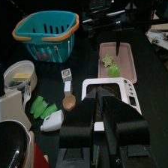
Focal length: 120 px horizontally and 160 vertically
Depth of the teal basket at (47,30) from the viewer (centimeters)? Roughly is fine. I'd estimate 57 cm.
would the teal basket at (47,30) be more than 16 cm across Yes.
